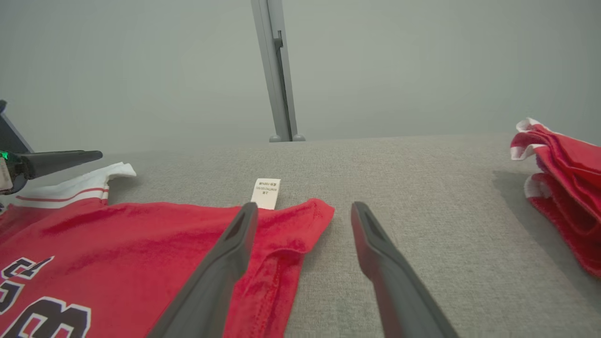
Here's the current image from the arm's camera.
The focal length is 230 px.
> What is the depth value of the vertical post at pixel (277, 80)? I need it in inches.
About 25.0 in.
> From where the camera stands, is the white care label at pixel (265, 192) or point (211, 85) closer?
The white care label at pixel (265, 192).
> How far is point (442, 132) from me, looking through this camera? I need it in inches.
About 25.2 in.
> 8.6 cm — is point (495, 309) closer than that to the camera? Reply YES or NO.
NO.
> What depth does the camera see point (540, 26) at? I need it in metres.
About 0.472 m.
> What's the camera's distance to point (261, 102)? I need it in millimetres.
About 668 mm.
